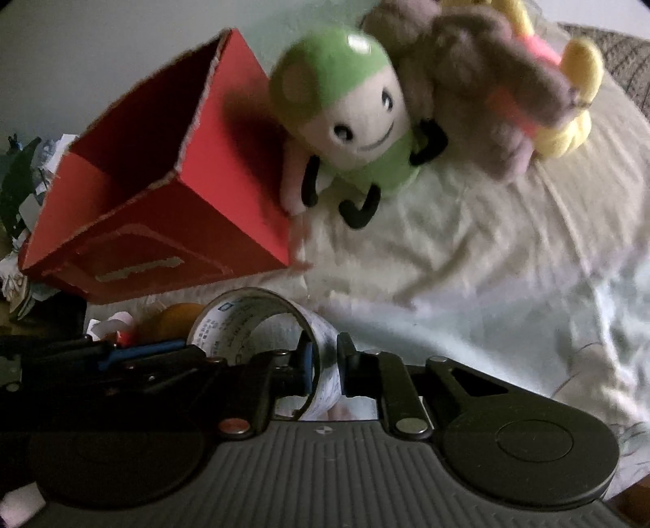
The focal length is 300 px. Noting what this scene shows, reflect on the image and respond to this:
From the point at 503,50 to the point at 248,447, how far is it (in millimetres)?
240

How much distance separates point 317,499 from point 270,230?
212 millimetres

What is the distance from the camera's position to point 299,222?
26.7 centimetres

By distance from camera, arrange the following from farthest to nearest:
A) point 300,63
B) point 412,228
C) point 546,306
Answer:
point 412,228, point 546,306, point 300,63

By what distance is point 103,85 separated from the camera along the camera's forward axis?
506 mm

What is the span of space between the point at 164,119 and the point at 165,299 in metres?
0.21

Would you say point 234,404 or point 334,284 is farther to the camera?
point 334,284

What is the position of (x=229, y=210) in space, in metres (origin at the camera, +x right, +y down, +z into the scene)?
(-0.061, -0.033, 0.184)

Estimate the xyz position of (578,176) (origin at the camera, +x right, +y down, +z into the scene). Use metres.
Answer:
(0.233, -0.079, 0.197)

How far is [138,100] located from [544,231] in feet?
1.39

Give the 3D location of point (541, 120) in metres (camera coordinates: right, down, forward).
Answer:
(0.144, -0.095, 0.146)

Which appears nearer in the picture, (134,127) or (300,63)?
(300,63)

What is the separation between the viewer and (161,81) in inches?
9.77

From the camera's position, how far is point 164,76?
243 millimetres

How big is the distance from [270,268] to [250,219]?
57mm

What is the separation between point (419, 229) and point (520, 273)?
88mm

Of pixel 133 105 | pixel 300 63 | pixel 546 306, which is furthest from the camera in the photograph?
pixel 133 105

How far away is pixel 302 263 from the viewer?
9.91 inches

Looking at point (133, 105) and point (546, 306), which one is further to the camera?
point (133, 105)

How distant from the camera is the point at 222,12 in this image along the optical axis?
44.1 centimetres

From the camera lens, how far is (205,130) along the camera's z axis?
15.9cm

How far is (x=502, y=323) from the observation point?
7.24 inches

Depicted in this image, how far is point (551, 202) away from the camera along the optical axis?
0.656 ft
